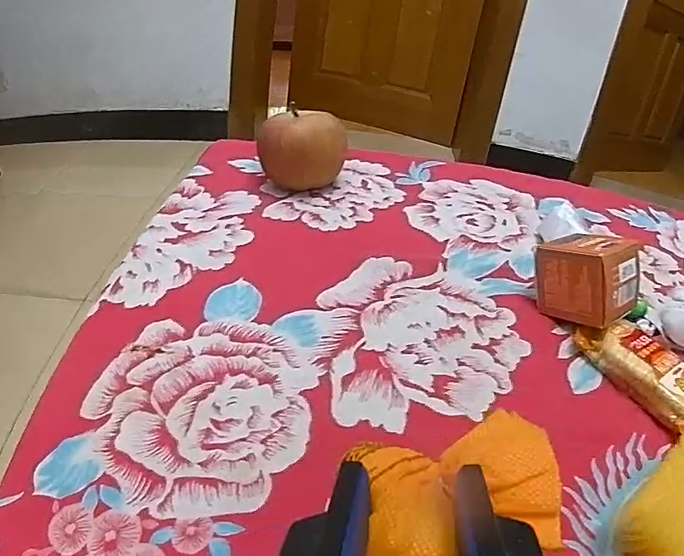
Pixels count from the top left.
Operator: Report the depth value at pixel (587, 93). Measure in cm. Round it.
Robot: 166 centimetres
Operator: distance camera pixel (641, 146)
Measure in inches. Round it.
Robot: 86 inches
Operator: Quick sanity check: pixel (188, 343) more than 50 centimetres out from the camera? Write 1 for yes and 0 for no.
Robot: 0
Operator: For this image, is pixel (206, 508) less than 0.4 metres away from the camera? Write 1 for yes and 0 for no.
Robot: 1
